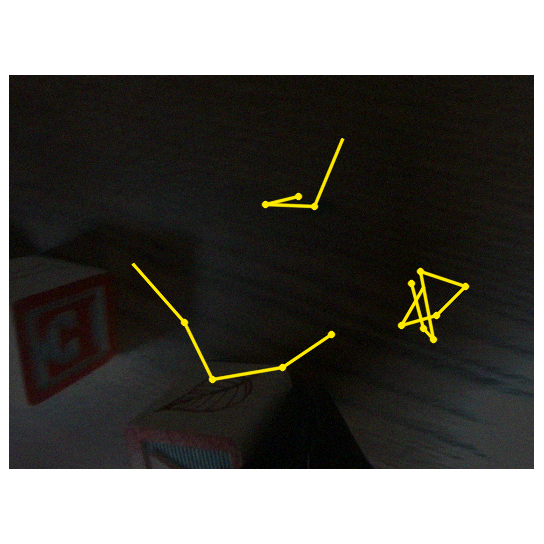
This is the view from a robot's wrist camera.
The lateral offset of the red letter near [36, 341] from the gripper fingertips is 68 millimetres to the left.
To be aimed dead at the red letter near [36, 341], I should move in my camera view up.
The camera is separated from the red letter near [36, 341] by 90 millimetres.
